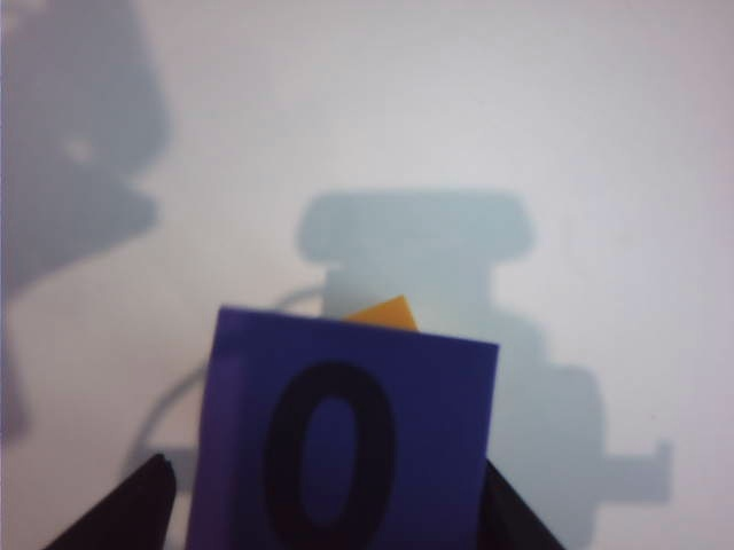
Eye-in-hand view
Q1. Need depth of the surface at (440, 171) from the camera.
A1. 19.7 cm

Q2. Say the depth of the surface at (401, 89).
A2. 20.1 cm

Q3. How far apart, point to point, are the surface at (201, 243) and the surface at (476, 279)?
A3. 10.4 cm

Q4. Find the distance between the surface at (599, 183) and the camera.
A4. 19.4 cm

Q5. What distance is there between the surface at (51, 195) and the surface at (440, 171)?
A5. 15.0 cm

Q6. Please report the distance between the lens and the surface at (51, 195).
A6. 20.1 cm

